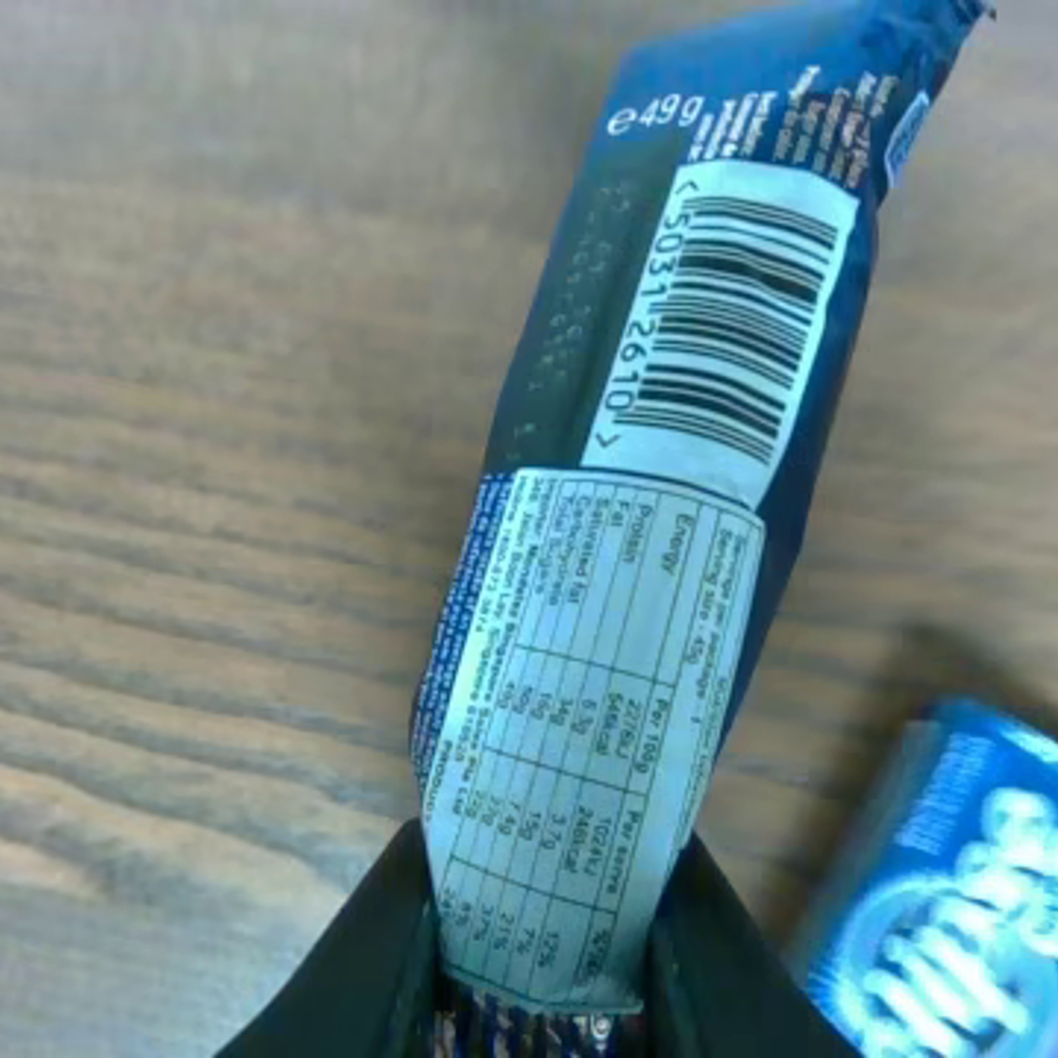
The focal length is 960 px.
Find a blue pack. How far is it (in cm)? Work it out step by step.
Location: (692, 324)
Endpoints: (496, 417), (802, 521)
Span in pixels = sqrt((802 - 496)^2 + (521 - 417)^2) = 323 px
Physical span ≈ 2.8 cm
Distance from the camera = focal length * physical span / span in pixels = 960 * 2.8 / 323 = 8.3 cm
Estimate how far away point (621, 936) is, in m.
0.070
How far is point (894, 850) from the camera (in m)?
0.152
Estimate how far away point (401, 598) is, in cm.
18.4
